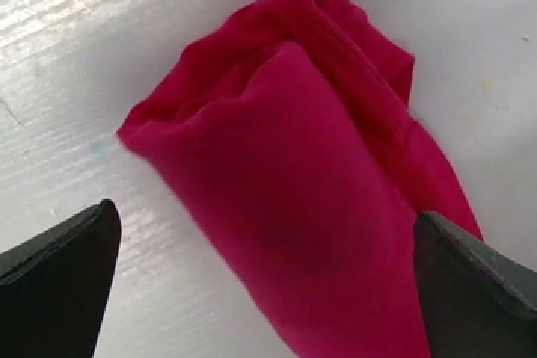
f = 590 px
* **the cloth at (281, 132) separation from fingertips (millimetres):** 30
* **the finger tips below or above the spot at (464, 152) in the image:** below
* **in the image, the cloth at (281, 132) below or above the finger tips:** above
